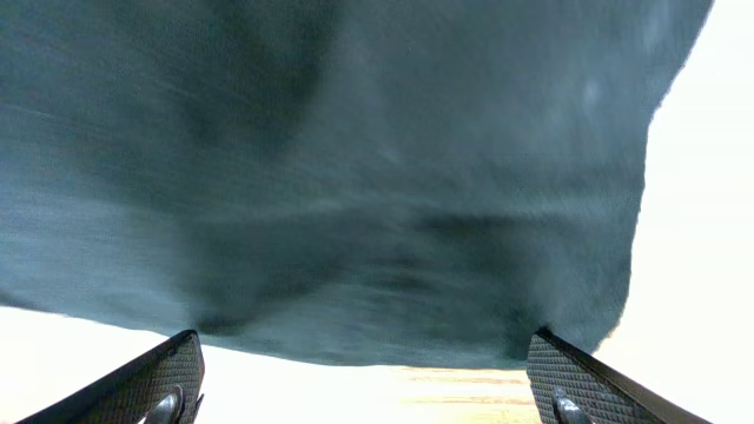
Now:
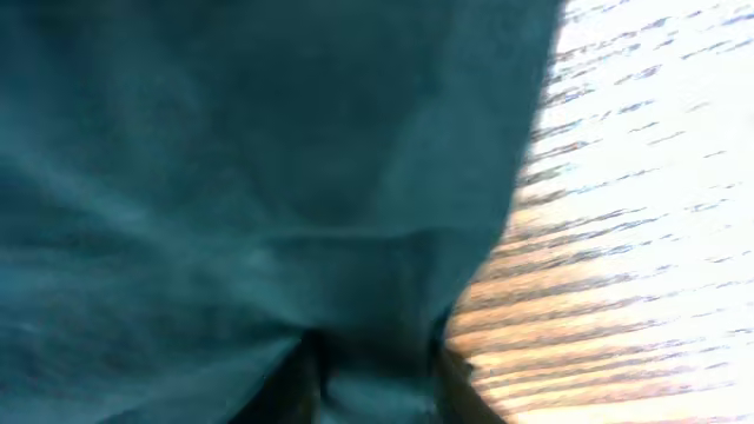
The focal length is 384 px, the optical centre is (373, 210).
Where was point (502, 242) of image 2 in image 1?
out of view
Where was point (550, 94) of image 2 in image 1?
out of view
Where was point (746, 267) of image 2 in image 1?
out of view
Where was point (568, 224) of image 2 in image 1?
out of view
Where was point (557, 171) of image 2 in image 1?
out of view
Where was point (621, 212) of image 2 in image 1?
out of view
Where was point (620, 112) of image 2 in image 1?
out of view
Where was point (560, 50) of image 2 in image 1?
out of view
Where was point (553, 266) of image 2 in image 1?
out of view
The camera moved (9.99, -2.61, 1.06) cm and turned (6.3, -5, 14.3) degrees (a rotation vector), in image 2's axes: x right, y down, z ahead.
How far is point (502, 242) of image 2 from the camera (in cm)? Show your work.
Same point in image 1: out of view, so can't triangulate
Estimated depth ≈ 7.8 cm
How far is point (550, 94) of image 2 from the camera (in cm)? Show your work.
Same point in image 1: out of view, so can't triangulate
Estimated depth ≈ 6.2 cm
